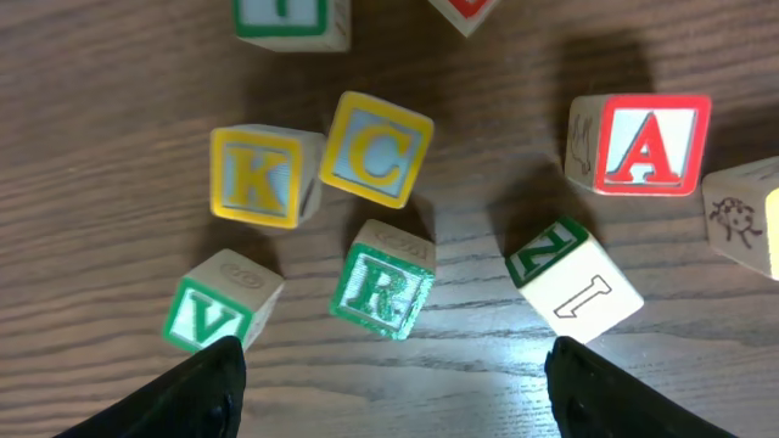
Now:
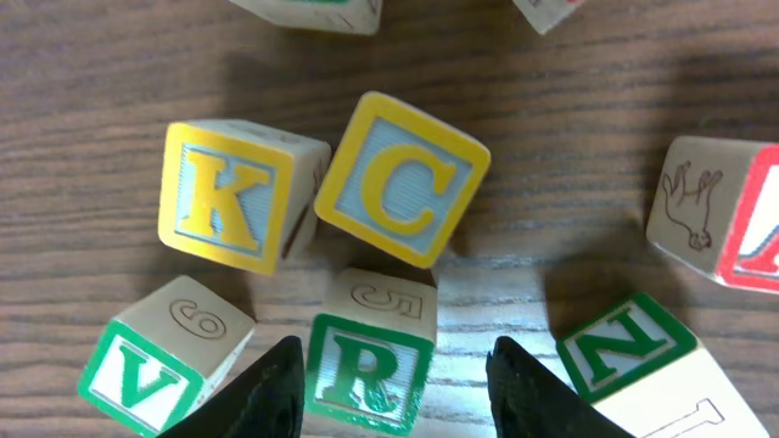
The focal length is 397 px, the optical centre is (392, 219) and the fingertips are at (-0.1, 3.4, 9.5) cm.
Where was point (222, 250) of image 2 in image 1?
[258, 214]
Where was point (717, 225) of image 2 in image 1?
[592, 155]
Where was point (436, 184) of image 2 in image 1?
[399, 148]
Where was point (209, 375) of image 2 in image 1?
[257, 311]
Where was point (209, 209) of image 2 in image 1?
[247, 186]
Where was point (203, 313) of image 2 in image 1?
[245, 272]
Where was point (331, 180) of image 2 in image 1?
[328, 156]
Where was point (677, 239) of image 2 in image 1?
[577, 170]
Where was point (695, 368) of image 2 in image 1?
[588, 253]
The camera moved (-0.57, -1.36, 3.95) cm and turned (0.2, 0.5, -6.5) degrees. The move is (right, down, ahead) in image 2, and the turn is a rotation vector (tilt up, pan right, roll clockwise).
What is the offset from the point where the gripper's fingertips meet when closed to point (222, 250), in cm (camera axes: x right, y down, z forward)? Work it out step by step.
Match in image 1: (258, 214)
Lens distortion: small
Without the rotation = (258, 214) rotated by (-0.2, -0.5, 6.5) degrees = (256, 200)
Parallax in y = 200 - 250 = -50 px
Pixels from centre = 200 - 219 = -19 px
Depth = (focal length * move down - pixels from centre * move ahead) / parallax = (397 * (-1.36) - (-19) * 3.95) / (-50) = (-539.92 - (-75.05)) / (-50) = -464.87 / (-50) = 9.3 cm
Right of the camera = (x - centre x) * depth / focal length = (222 - 392) * 9.3 / 397 = -4.0 cm
Down from the camera = (y - centre y) * depth / focal length = (250 - 219) * 9.3 / 397 = 0.7 cm
Offset = (right, down, depth) - fingertips = (-4.0, 0.7, 9.3) - (-0.1, 3.4, 9.5) = (-3.9, -2.7, -0.2) cm
Between the fingers? no
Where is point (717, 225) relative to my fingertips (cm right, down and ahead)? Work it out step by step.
Match in image 1: (592, 155)
Lens distortion: small
Without the rotation = (592, 155) rotated by (-0.2, -0.5, 6.5) degrees = (593, 179)
Parallax in x = 593 - 717 = -124 px
Pixels from centre = 593 - 392 = 201 px
Depth = (focal length * move right - pixels from centre * move ahead) / parallax = (397 * (-0.57) - 201 * 3.95) / (-124) = (-226.29 - 793.95) / (-124) = -1020.24 / (-124) = 8.2 cm
Right of the camera = (x - centre x) * depth / focal length = (717 - 392) * 8.2 / 397 = 6.7 cm
Down from the camera = (y - centre y) * depth / focal length = (225 - 219) * 8.2 / 397 = 0.1 cm
Offset = (right, down, depth) - fingertips = (6.7, 0.1, 8.2) - (-0.1, 3.4, 9.5) = (6.8, -3.3, -1.3) cm
Between the fingers? no
